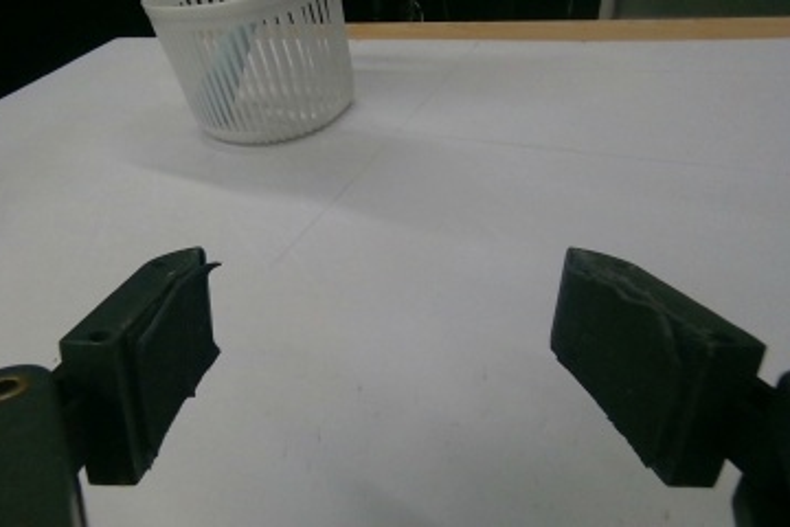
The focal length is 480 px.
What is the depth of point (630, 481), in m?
0.135
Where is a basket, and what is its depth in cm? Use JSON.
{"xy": [257, 58], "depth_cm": 28.4}
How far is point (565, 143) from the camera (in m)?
0.263
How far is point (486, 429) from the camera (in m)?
0.155
